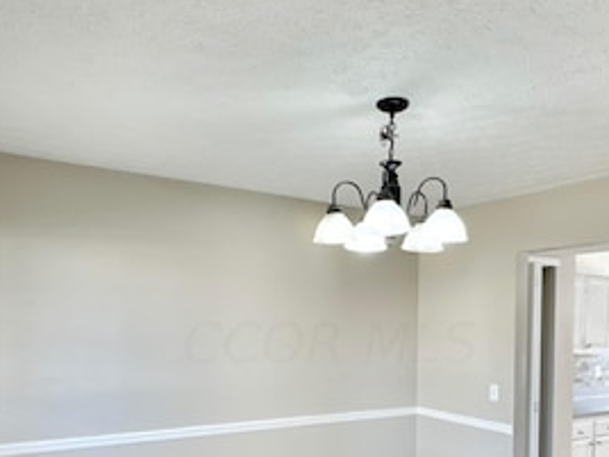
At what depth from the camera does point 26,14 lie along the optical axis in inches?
71.0

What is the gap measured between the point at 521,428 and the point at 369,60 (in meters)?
2.72

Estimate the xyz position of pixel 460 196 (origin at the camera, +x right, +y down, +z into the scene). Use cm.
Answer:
(104, -17, 390)

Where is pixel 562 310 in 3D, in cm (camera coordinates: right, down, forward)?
(193, 64, 420)

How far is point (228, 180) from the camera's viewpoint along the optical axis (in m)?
3.58

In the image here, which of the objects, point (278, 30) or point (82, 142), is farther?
point (82, 142)

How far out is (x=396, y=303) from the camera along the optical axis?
4304 mm

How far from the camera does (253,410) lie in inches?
142

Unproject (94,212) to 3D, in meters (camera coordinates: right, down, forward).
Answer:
(-1.14, -0.05, 3.30)

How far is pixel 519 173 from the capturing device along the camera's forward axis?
3318 millimetres

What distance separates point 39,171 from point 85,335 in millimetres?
883

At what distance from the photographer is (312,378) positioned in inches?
152

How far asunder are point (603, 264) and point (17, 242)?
5.19m

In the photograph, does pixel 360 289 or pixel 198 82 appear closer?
pixel 198 82

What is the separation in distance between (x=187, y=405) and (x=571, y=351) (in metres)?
2.85

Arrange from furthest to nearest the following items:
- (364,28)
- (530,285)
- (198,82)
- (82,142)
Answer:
(530,285), (82,142), (198,82), (364,28)

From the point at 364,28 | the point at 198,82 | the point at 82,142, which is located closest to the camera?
the point at 364,28

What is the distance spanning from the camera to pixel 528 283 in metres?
3.76

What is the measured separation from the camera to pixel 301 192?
3834mm

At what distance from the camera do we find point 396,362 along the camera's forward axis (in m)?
4.24

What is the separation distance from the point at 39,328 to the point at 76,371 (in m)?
0.30

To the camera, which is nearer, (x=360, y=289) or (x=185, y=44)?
(x=185, y=44)

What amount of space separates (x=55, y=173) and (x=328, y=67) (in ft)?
6.07
